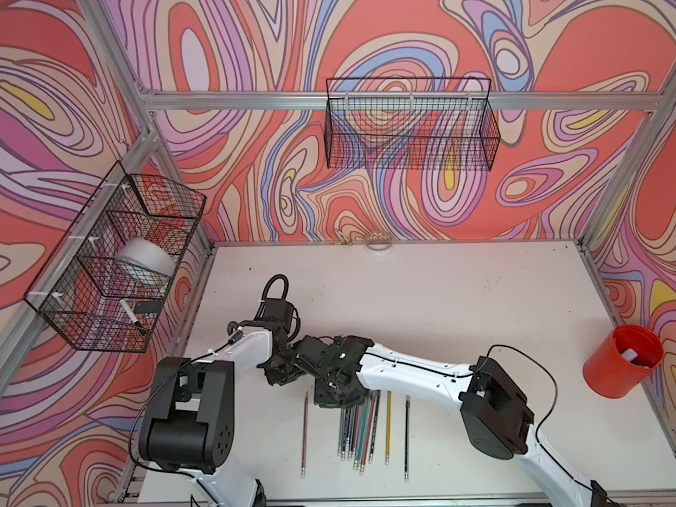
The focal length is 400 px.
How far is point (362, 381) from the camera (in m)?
0.617
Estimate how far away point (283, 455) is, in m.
0.843
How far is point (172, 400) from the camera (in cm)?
48.1
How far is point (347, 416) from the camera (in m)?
0.885
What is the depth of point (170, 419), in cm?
48.2
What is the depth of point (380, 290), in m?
1.121
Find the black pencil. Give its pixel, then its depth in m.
(407, 407), 0.896 m
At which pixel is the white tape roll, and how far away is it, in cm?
(145, 253), 75.9 cm
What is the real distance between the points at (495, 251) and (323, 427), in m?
0.720
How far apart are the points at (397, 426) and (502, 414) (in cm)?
36.0
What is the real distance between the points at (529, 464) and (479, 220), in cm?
78.4
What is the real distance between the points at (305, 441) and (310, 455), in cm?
3.2
